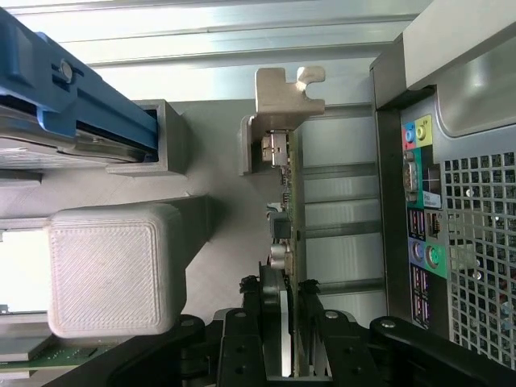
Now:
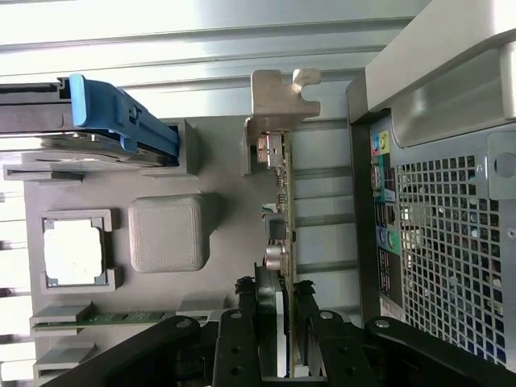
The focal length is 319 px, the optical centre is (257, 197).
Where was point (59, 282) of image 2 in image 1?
[9, 309]
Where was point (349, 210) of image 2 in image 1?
[374, 217]
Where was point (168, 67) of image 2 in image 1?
[149, 40]
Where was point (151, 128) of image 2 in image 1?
[107, 105]
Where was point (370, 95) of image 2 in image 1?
[409, 68]
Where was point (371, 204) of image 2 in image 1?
[402, 210]
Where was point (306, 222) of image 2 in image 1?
[319, 231]
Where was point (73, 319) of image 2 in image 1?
[25, 358]
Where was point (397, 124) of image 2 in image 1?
[446, 106]
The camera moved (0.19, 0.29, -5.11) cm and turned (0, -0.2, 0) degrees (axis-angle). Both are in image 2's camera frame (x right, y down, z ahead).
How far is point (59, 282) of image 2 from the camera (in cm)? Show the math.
Match in image 1: (9, 309)
Lens distortion: small
Without the rotation = (9, 309) rotated by (0, 0.2, 0) degrees = (11, 309)
Disparity in x = 11 - 59 = -48 px
Pixels from centre = 11 - 257 = -246 px
Depth = (focal length × move right - pixels from centre × move ahead) / disparity = (319 × 0.19 - (-246) × (-5.11)) / (-48) = (60.61 - 1257.06) / (-48) = -1196.45 / (-48) = 24.9 cm
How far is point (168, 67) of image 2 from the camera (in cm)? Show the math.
Match in image 1: (149, 40)
Lens distortion: small
Without the rotation = (149, 40) rotated by (0, 0.2, 0) degrees = (150, 40)
Disparity in y = 40 - 67 = -27 px
Pixels from centre = 40 - 197 = -157 px
Depth = (focal length × move down - pixels from centre × move ahead) / disparity = (319 × 0.29 - (-157) × (-5.11)) / (-27) = (92.51 - 802.27) / (-27) = -709.76 / (-27) = 26.3 cm
